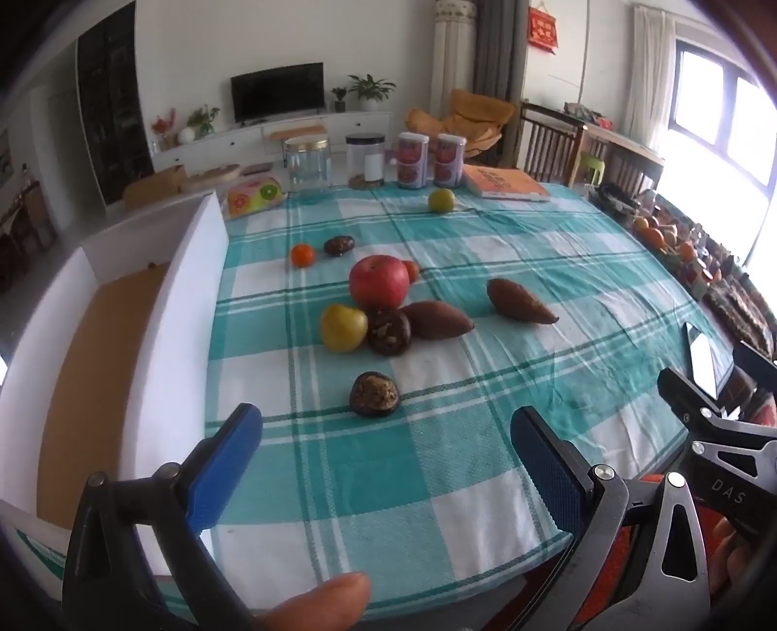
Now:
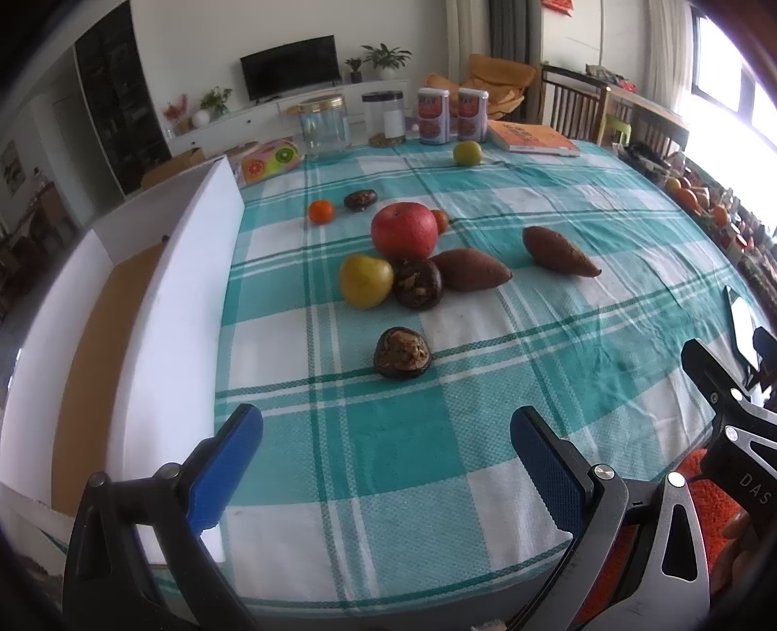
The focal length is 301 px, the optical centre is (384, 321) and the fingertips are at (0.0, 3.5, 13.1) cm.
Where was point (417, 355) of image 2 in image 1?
[388, 397]
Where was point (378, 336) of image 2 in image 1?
[353, 379]
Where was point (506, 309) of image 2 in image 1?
[468, 356]
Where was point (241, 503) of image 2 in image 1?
[233, 522]
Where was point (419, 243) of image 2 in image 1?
[392, 295]
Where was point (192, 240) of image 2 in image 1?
[186, 279]
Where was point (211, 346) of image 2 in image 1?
[201, 378]
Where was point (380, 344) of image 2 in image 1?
[356, 387]
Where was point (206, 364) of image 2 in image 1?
[196, 395]
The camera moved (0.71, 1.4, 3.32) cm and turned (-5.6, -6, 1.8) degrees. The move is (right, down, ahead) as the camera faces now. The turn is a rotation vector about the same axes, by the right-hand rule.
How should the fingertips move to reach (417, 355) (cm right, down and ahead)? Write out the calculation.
Match in image 1: (388, 397)
Lens distortion: too large to triangulate
Depth ≈ 21.2 cm
Right of the camera = (x - centre x) · depth / focal length = (417 - 384) · 21.2 / 301 = 2.3 cm
Down from the camera = (y - centre y) · depth / focal length = (355 - 321) · 21.2 / 301 = 2.4 cm
Offset = (right, down, depth) - fingertips = (2.3, 2.4, 21.2) - (0.0, 3.5, 13.1) = (2.3, -1.1, 8.1) cm
Between the fingers? no
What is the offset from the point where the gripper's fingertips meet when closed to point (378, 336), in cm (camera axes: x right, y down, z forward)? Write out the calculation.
Match in image 1: (353, 379)
Lens distortion: too large to triangulate
Depth ≈ 25.5 cm
Right of the camera = (x - centre x) · depth / focal length = (378 - 384) · 25.5 / 301 = -0.5 cm
Down from the camera = (y - centre y) · depth / focal length = (336 - 321) · 25.5 / 301 = 1.3 cm
Offset = (right, down, depth) - fingertips = (-0.5, 1.3, 25.5) - (0.0, 3.5, 13.1) = (-0.5, -2.2, 12.4) cm
Between the fingers? no
